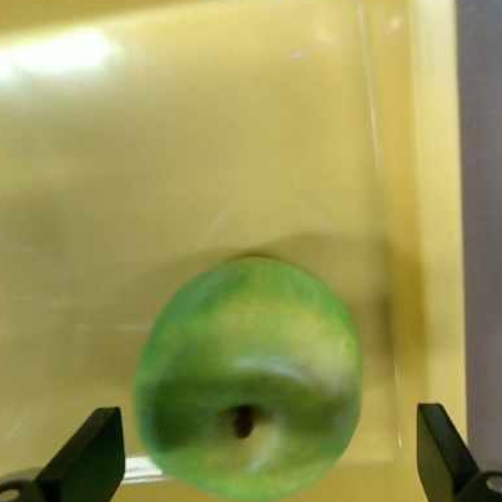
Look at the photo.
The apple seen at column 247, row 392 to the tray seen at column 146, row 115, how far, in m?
approx. 0.105 meters
